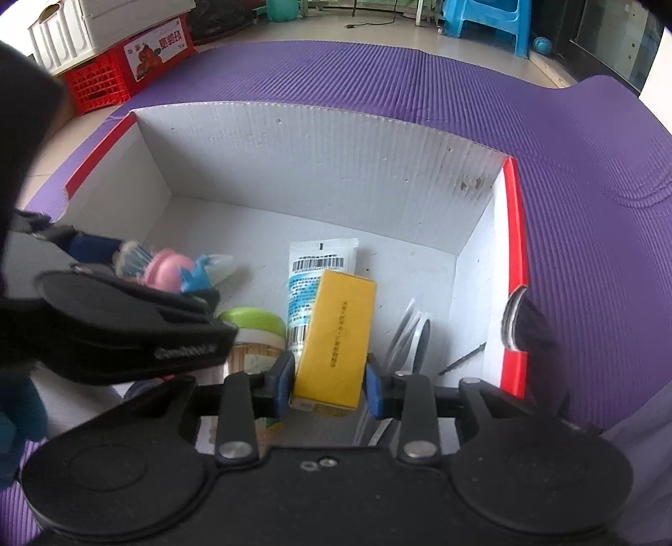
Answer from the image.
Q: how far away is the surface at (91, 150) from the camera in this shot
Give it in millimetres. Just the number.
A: 396
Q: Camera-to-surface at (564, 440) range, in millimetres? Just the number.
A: 50
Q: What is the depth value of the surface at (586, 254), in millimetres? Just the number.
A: 262
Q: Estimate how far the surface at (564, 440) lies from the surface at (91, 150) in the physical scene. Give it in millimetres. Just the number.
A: 650
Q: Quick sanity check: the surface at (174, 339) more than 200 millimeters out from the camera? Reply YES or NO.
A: NO.
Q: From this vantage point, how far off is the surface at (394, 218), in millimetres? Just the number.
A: 223
